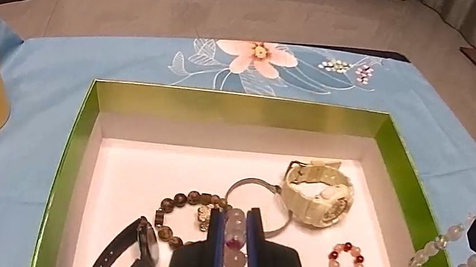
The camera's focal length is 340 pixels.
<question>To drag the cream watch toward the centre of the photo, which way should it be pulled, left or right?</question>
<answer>Left</answer>
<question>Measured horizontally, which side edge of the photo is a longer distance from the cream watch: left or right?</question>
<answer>Left</answer>
